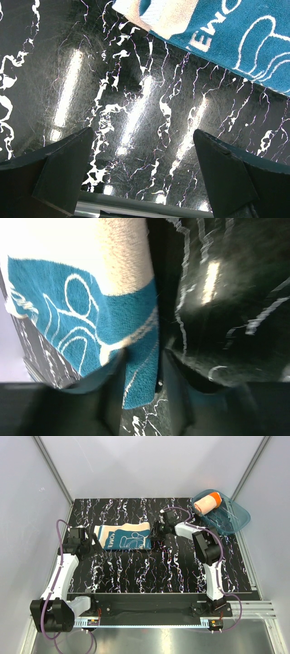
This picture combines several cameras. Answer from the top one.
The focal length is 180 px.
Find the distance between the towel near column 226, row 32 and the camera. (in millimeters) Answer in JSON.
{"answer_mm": 231}
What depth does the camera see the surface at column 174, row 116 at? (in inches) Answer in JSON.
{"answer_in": 11.2}
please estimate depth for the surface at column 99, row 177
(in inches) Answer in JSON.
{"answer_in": 11.5}
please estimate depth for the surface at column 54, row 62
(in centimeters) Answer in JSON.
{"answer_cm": 22.8}
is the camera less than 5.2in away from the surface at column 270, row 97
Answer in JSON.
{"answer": false}
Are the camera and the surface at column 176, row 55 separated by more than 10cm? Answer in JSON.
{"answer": true}
